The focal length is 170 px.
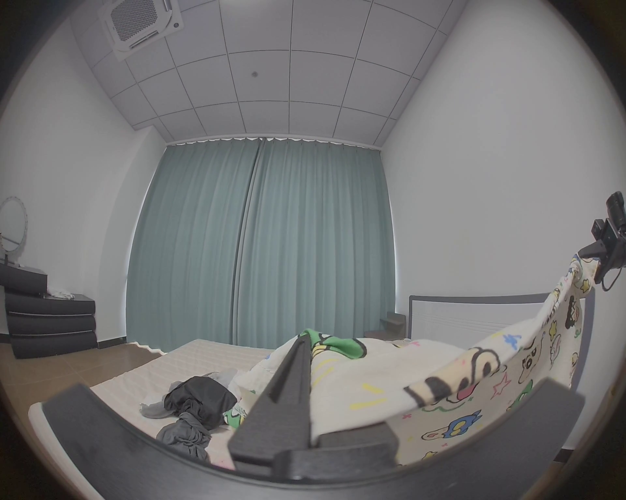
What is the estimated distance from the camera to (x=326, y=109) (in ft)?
5.315

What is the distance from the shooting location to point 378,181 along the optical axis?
206.8 centimetres

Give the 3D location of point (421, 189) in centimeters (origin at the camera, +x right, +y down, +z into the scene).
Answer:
(104.5, -57.0, 137.8)

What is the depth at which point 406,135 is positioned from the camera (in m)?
1.535

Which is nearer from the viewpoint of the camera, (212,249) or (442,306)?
(442,306)

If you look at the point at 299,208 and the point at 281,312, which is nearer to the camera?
the point at 281,312

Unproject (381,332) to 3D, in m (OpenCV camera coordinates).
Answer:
(0.765, 0.908, 1.646)

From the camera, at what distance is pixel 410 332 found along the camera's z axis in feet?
4.480

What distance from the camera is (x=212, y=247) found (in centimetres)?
164.9

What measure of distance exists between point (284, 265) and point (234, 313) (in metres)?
0.707

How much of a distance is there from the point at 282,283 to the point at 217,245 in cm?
80.5

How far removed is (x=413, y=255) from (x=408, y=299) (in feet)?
1.470

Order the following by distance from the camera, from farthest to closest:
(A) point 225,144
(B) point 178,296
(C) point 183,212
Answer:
(A) point 225,144 > (C) point 183,212 > (B) point 178,296

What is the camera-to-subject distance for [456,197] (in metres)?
0.969

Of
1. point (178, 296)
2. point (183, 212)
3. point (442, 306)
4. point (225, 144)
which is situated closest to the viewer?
point (442, 306)

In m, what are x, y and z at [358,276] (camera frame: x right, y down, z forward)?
(0.497, 0.284, 1.762)

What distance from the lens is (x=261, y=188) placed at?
1859 mm

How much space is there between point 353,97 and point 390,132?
0.746 m

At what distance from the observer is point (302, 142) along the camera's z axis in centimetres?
208.7

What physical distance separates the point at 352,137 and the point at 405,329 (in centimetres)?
246.5

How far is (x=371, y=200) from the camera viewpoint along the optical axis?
1.984 metres

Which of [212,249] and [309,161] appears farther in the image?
[309,161]

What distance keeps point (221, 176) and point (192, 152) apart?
2.538 ft
